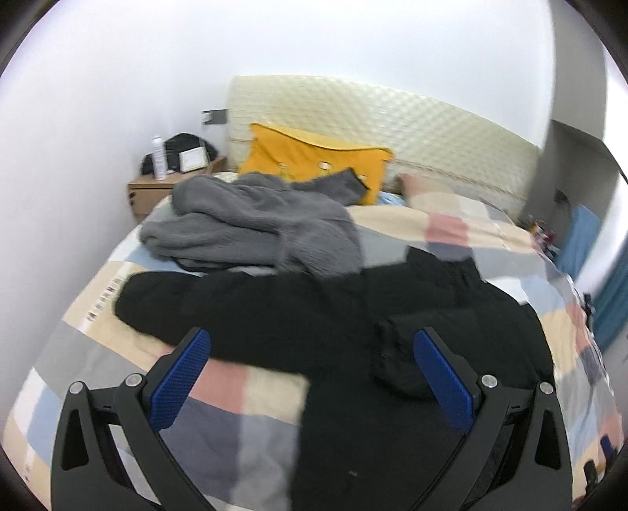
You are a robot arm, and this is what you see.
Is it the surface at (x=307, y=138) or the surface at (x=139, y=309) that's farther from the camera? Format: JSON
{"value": "surface at (x=307, y=138)"}
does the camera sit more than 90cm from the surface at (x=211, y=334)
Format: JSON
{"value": false}
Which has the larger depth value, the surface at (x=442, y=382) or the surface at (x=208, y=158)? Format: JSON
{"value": "surface at (x=208, y=158)"}
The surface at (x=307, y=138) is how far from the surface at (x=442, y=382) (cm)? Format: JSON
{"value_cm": 103.8}
